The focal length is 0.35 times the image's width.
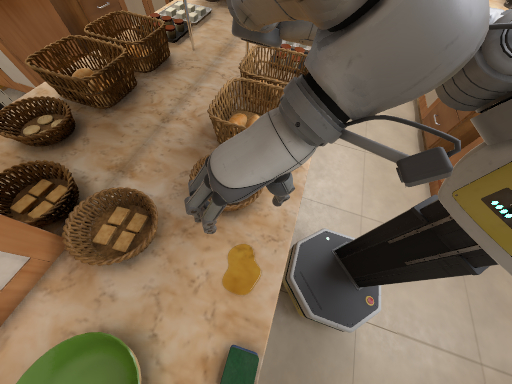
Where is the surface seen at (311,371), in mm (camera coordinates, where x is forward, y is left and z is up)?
(1110, -319, -1033)

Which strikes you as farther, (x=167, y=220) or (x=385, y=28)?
(x=167, y=220)

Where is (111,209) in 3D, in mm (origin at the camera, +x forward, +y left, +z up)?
(565, 423, -51)

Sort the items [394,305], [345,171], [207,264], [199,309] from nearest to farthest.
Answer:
1. [199,309]
2. [207,264]
3. [394,305]
4. [345,171]

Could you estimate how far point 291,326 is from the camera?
1.210m

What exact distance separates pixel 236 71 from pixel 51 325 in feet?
3.655

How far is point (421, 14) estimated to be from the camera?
0.097 meters

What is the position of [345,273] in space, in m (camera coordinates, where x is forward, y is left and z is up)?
(1.143, -0.530, -0.483)

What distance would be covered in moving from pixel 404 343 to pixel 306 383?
66.9cm

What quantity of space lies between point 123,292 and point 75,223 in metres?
0.218

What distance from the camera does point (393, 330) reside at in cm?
123.6

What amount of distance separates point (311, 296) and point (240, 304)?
754 millimetres

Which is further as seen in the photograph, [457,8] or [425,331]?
[425,331]

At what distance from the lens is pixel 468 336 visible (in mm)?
1248

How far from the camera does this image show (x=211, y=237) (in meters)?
0.551

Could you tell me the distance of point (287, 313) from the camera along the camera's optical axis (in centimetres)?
124.3

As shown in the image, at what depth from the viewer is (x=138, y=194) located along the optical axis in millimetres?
539

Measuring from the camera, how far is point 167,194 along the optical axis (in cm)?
60.9

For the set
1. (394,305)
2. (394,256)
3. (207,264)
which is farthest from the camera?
(394,305)

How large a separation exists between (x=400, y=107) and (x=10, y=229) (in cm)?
326.6

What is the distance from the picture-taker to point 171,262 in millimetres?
511

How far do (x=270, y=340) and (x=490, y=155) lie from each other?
1317 millimetres

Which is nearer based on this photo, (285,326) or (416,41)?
(416,41)
